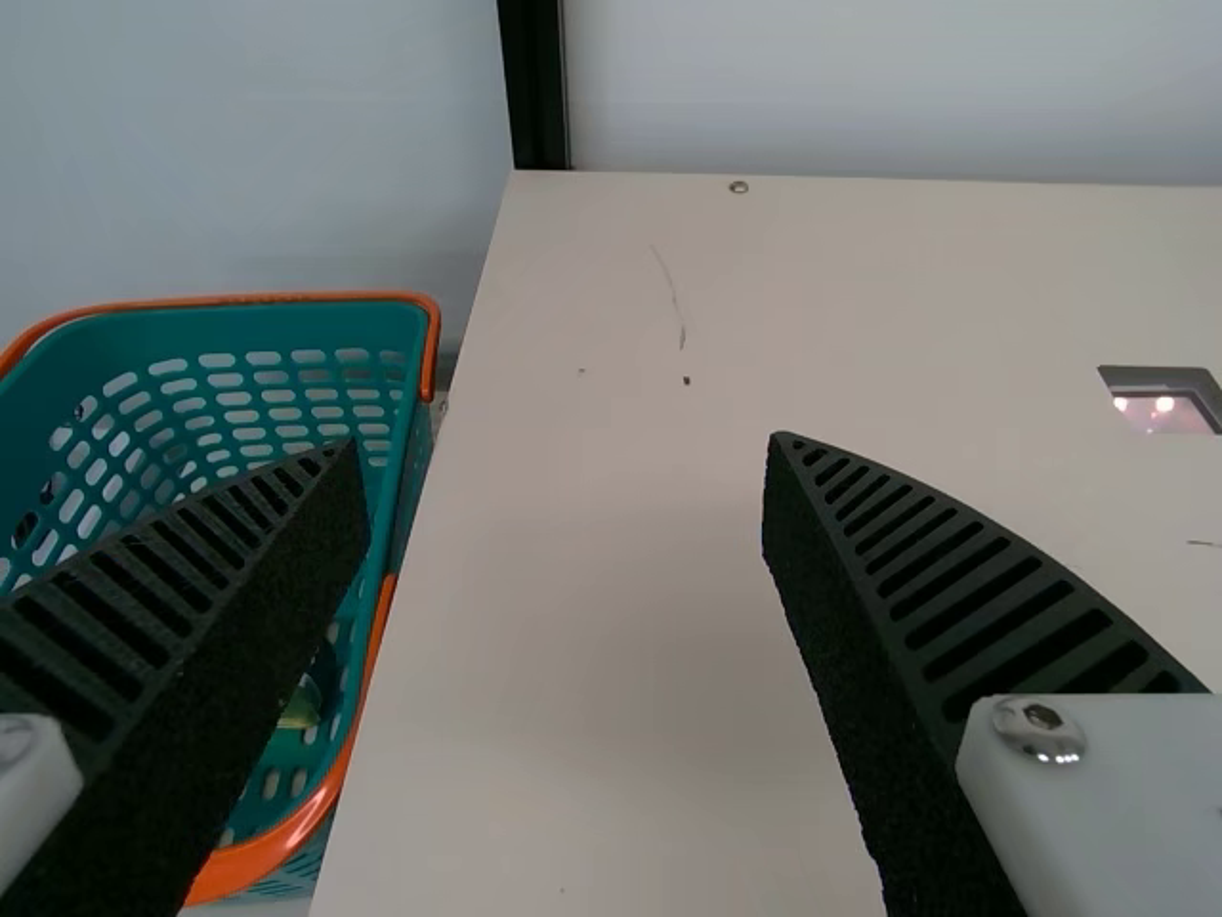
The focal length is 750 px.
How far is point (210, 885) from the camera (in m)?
0.279
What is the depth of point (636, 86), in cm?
56.0
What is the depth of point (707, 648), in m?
0.306
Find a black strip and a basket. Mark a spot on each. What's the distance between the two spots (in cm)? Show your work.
Black strip: pixel (537, 115), depth ≈ 53.2 cm
Basket: pixel (134, 402), depth ≈ 54.7 cm
Difference across the image ≈ 36.3 cm
Depth difference = 54.7 − 53.2 = 1.5 cm
Straight-line distance = √(difference across the image² + depth difference²) = √(36.3² + 1.5²) = 36.3 cm
